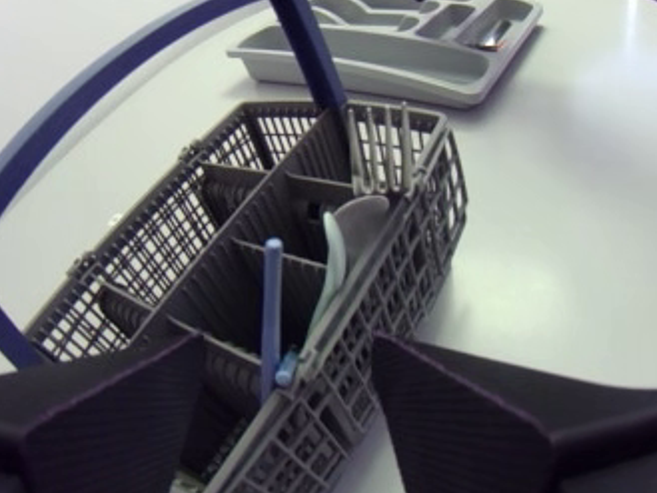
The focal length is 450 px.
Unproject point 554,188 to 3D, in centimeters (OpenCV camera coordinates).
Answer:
(18.4, -4.5, 33.4)

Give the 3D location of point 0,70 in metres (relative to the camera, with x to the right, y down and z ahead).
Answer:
(-0.486, -0.263, 0.510)

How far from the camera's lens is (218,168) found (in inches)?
10.61

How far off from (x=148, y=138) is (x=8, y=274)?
0.860 feet

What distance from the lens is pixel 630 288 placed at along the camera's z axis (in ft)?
0.85

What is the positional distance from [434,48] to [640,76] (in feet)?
0.83

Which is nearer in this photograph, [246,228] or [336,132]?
[246,228]

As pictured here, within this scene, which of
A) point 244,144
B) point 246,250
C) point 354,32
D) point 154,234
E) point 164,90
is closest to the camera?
point 246,250

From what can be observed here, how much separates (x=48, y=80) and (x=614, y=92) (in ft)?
2.58

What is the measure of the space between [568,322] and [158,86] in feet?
2.31

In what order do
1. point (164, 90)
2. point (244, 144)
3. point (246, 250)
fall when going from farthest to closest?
point (164, 90) → point (244, 144) → point (246, 250)

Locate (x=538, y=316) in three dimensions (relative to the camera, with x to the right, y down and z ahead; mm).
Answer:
(135, 45, 268)

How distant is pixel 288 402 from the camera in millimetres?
150

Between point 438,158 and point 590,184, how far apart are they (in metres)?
0.19

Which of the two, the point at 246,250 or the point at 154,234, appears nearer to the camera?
the point at 246,250

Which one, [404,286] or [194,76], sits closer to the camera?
[404,286]

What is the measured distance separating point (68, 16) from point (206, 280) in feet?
2.16

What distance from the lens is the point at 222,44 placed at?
762 mm

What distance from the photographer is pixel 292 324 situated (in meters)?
0.25

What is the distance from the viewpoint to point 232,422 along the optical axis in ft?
0.82

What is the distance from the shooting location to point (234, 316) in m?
0.23

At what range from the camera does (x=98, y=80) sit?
0.432 feet

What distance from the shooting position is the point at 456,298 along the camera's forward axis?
29.4 cm
